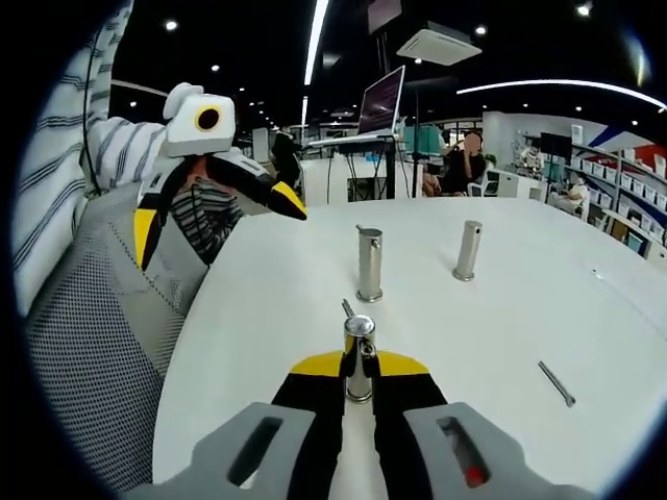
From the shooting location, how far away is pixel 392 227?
375 mm

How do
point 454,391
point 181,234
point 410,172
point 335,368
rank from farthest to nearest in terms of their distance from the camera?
point 410,172, point 181,234, point 454,391, point 335,368

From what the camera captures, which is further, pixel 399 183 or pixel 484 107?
pixel 484 107

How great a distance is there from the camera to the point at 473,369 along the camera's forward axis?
0.401 feet

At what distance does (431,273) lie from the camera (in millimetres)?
240

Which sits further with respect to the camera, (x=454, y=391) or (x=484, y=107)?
(x=484, y=107)

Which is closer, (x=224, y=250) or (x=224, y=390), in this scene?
(x=224, y=390)

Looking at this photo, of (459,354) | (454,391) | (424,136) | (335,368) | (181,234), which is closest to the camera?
(335,368)

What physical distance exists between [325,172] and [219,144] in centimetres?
183.0

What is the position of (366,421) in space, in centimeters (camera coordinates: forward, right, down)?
(9.9, 1.0, 9.5)

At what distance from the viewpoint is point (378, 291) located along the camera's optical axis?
20.2cm

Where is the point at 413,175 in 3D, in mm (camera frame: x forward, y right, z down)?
(1805, 575, -703)

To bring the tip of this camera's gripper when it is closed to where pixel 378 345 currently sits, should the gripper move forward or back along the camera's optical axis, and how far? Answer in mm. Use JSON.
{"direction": "forward", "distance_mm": 28}

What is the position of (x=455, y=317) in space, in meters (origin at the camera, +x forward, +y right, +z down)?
(0.173, 0.095, 0.055)

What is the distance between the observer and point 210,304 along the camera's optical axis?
196mm

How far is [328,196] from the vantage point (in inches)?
77.47

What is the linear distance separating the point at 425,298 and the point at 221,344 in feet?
0.62

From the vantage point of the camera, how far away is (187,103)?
0.13 m

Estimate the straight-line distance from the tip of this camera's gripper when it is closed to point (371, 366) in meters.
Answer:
0.03

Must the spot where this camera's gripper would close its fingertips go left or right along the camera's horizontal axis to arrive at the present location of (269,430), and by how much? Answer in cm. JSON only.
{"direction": "left", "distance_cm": 2.6}

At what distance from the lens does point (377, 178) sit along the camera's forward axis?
6.696 ft

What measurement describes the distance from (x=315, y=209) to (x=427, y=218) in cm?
25.0

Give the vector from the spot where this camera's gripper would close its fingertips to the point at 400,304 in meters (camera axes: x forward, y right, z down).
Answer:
(0.069, 0.044, -0.016)

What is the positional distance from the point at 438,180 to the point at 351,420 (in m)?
2.43

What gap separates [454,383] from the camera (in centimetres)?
11.5

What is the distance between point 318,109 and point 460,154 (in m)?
4.04

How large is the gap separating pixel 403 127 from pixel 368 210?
1.66m
